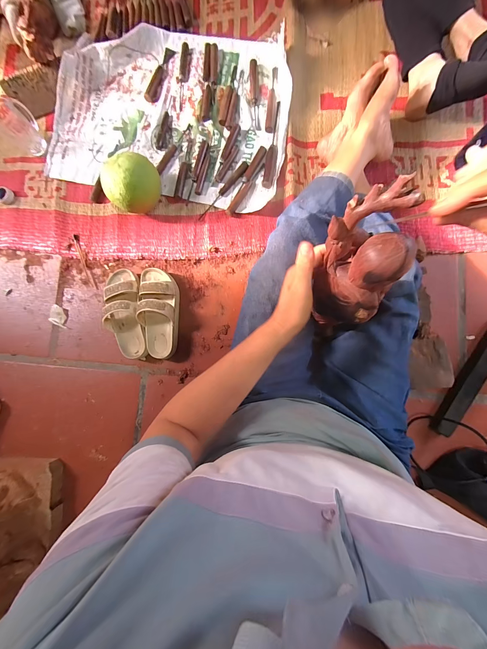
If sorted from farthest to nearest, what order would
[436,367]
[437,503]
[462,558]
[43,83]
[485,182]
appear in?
1. [43,83]
2. [436,367]
3. [437,503]
4. [462,558]
5. [485,182]

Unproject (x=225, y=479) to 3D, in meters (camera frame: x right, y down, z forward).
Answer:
(-0.015, 0.135, 0.228)

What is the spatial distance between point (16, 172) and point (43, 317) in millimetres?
417

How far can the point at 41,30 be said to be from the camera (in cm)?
69.3

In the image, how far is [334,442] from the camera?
347mm

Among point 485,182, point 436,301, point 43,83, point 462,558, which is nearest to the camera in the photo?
point 485,182

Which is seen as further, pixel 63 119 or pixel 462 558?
pixel 63 119

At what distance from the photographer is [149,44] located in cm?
73.2

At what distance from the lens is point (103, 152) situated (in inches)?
28.56

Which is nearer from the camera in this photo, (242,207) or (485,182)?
(485,182)

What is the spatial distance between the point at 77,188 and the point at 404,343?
0.891 metres

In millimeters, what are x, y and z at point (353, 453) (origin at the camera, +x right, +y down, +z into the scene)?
(144, 169, 341)

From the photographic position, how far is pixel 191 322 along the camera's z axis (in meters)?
0.673

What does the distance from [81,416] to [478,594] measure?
2.503 feet

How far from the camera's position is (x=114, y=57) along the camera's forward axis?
2.384 ft

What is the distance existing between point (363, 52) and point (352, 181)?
0.466 m

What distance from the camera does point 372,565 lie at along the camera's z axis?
178 mm

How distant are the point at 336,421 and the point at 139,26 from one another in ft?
3.634

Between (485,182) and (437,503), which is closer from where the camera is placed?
(485,182)

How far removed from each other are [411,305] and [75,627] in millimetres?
528

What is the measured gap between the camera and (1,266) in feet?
2.387

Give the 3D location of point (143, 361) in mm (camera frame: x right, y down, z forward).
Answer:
(-259, 96, 677)

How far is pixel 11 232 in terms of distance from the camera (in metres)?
0.732
